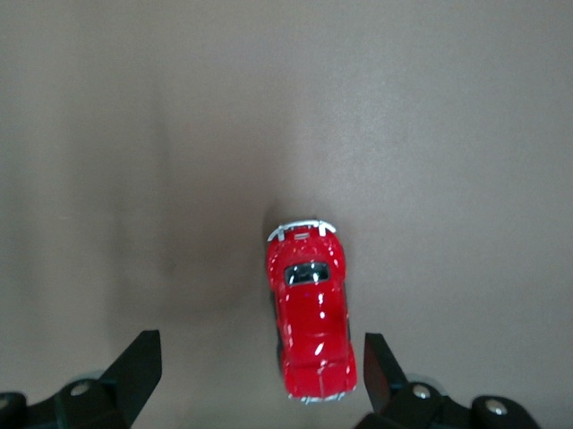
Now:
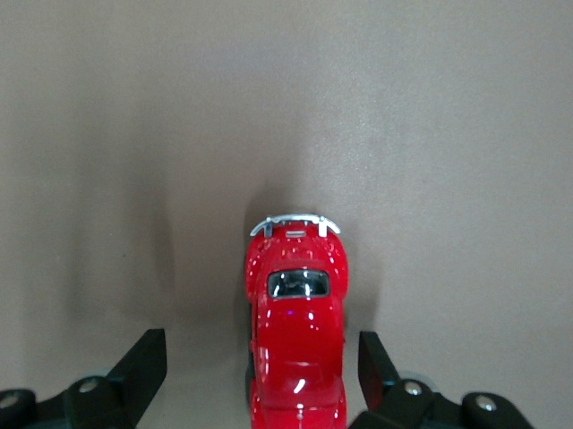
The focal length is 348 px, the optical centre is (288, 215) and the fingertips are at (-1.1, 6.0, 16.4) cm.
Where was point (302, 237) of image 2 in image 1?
[307, 238]
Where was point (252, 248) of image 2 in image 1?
[270, 250]
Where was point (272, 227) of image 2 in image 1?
[284, 232]
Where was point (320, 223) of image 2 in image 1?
[319, 226]
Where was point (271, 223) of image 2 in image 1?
[283, 230]
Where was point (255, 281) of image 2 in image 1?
[275, 274]
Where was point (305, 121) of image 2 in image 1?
[300, 147]
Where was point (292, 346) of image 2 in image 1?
[308, 320]
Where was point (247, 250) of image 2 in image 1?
[267, 252]
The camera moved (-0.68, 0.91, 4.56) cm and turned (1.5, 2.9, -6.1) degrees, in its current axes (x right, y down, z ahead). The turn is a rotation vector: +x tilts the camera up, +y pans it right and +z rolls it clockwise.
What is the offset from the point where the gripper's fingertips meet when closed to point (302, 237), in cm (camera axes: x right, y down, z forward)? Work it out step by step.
Same point in image 1: (307, 238)
Lens distortion: small
Without the rotation = (307, 238) rotated by (-1.5, -2.9, 6.1) degrees = (286, 248)
Shift in x = 286 − 302 = -16 px
Pixels from centre = 286 − 288 = -2 px
Depth = (focal length × move right − pixels from centre × move ahead) ÷ shift = (348 × (-0.68) − (-2) × 4.56) ÷ (-16) = (-236.64 − (-9.12)) ÷ (-16) = -227.52 ÷ (-16) = 14.2 cm
Right of the camera = (x − centre x) × depth ÷ focal length = (302 − 288) × 14.2 ÷ 348 = 0.6 cm
Down from the camera = (y − centre y) × depth ÷ focal length = (237 − 215) × 14.2 ÷ 348 = 0.9 cm
Offset = (right, down, depth) − fingertips = (0.6, 0.9, 14.2) − (-1.1, 6.0, 16.4) = (1.7, -5.1, -2.2) cm
Would the fingertips close on that exact spot? no
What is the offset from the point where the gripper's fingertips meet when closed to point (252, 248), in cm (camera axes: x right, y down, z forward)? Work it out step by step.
Same point in image 1: (270, 250)
Lens distortion: small
Without the rotation = (270, 250) rotated by (-1.5, -2.9, 6.1) degrees = (248, 256)
Shift in y = 256 − 248 = 8 px, too small to triangulate
Depth ≈ 15.0 cm
Right of the camera = (x − centre x) × depth ÷ focal length = (252 − 288) × 15.0 ÷ 348 = -1.6 cm
Down from the camera = (y − centre y) × depth ÷ focal length = (248 − 215) × 15.0 ÷ 348 = 1.4 cm
Offset = (right, down, depth) − fingertips = (-1.6, 1.4, 15.0) − (-1.1, 6.0, 16.4) = (-0.5, -4.6, -1.4) cm
Would the fingertips close on that exact spot? no
